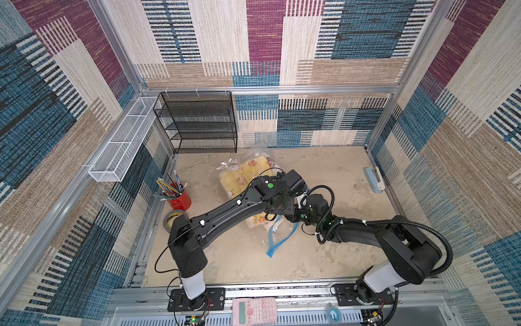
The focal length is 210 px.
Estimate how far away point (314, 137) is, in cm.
121.3
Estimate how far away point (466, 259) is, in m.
0.68
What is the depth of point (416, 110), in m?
0.88
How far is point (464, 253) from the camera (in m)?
0.69
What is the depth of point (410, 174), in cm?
92.4
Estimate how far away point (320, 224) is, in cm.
69.8
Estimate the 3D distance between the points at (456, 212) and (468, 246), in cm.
10.8
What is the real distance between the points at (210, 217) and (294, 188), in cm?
25.4
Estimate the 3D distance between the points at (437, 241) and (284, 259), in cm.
59.5
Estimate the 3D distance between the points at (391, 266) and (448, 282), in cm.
50.0
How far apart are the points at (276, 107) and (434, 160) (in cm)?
70.9
